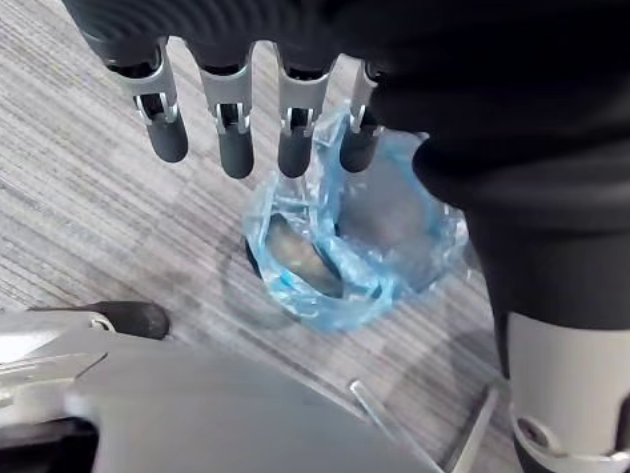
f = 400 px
range delta the spot at (460, 249) minus the spot at (284, 192)	3.4 inches
the spot at (224, 232) distance from the spot at (284, 192)	9.6 inches
the spot at (438, 424) distance to camera	29.8 inches
estimated depth of the spot at (470, 344)	32.1 inches
the spot at (406, 397) to the spot at (224, 232) depth separation	4.2 inches
the spot at (221, 120) z distance from camera	5.7 inches
real distance the spot at (406, 397) to the spot at (460, 249)	14.2 inches
